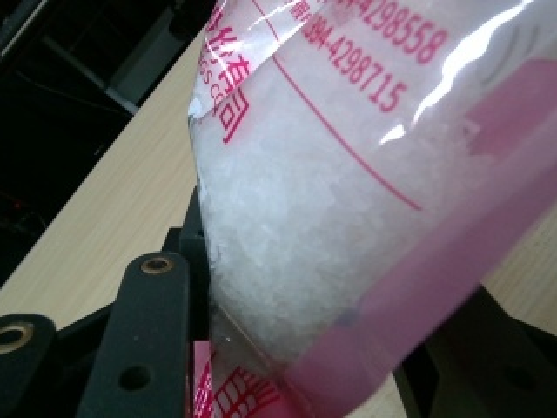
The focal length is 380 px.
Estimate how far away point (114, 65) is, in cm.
157.6
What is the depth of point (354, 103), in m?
0.06
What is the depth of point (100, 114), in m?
1.64
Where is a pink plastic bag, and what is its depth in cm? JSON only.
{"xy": [474, 84], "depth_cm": 5.0}
